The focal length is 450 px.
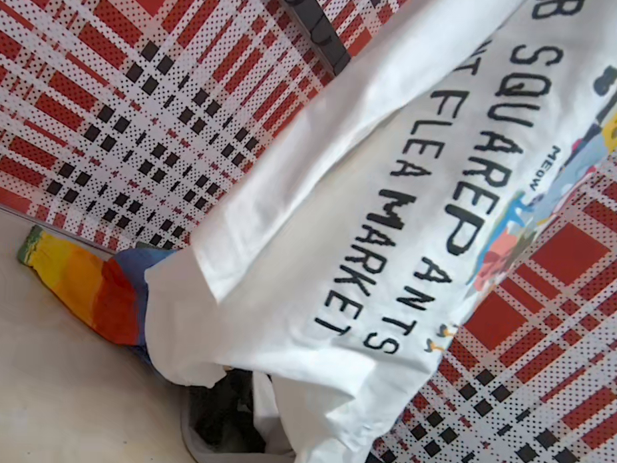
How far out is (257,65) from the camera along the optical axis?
0.725 meters

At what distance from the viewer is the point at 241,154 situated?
81.7cm

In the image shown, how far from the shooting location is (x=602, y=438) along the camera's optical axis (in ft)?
2.342

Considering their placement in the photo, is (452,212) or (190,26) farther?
(190,26)

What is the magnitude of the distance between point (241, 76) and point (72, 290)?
40.2cm

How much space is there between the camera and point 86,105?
0.594 m

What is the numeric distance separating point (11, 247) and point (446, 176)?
48.0cm

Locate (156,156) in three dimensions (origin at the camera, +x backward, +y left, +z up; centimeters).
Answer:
(-71.3, 24.8, 11.4)

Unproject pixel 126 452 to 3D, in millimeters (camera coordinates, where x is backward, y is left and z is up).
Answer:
(-389, 173, -200)

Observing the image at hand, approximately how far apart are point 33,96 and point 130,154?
6.55 inches

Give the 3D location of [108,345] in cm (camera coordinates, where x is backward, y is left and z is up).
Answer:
(-49.5, 23.9, -12.7)

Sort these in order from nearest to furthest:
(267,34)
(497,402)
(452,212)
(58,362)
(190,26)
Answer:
(452,212) → (58,362) → (190,26) → (267,34) → (497,402)

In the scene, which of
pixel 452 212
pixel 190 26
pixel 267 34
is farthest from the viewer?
pixel 267 34

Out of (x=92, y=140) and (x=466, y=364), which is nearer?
(x=92, y=140)

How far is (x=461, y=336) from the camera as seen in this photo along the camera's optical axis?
831mm

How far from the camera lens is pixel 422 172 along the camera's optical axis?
0.890 feet

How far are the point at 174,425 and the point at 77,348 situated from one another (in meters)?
0.140

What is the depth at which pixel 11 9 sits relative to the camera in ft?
1.566

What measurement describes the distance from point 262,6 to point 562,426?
707mm

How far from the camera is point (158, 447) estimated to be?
433 mm

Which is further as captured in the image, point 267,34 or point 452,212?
point 267,34

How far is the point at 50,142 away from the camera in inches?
23.16

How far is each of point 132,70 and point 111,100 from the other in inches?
1.88
